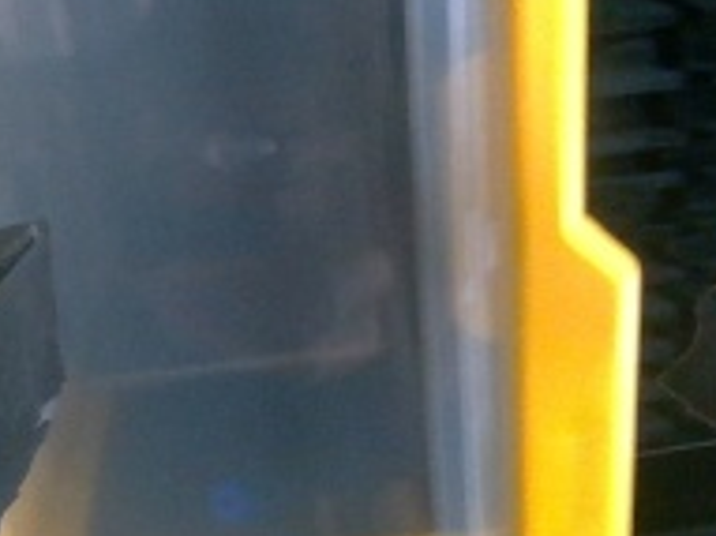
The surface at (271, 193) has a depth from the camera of 114 mm.
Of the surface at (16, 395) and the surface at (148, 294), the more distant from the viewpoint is the surface at (148, 294).
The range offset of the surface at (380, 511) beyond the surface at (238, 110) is 29 mm.
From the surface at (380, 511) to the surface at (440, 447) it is 18 mm.
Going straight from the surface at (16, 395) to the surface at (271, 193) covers 46 mm.
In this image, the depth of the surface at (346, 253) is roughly 119 mm.
